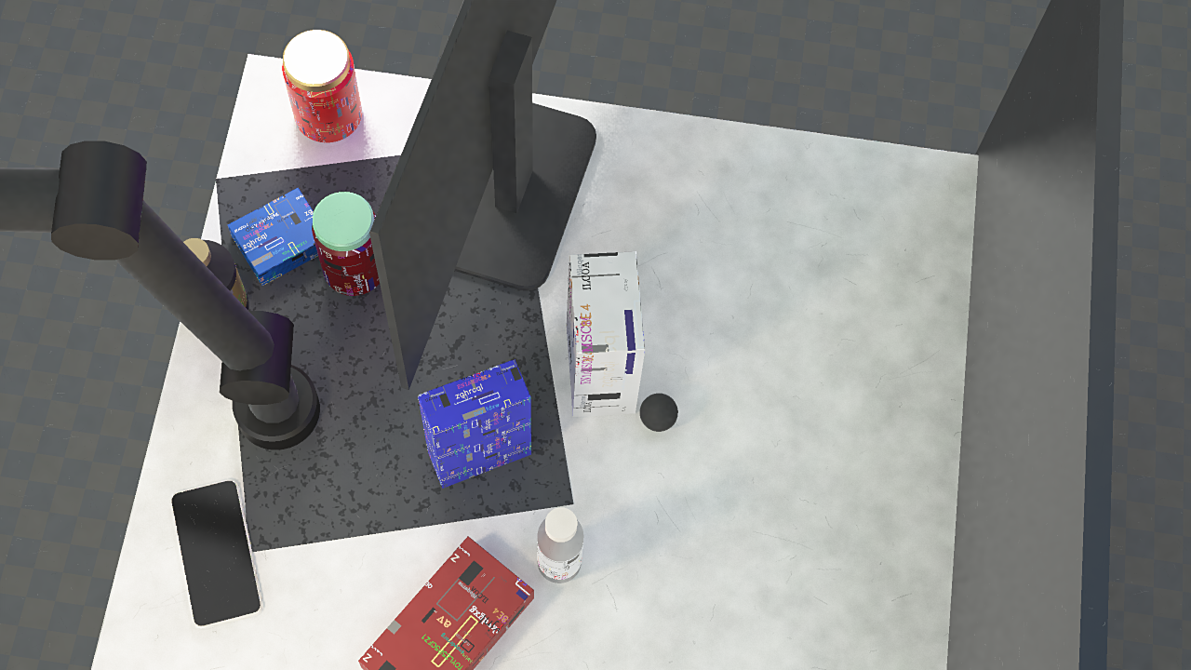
* **the spot at (914, 142) distance from viewpoint (feet):** 9
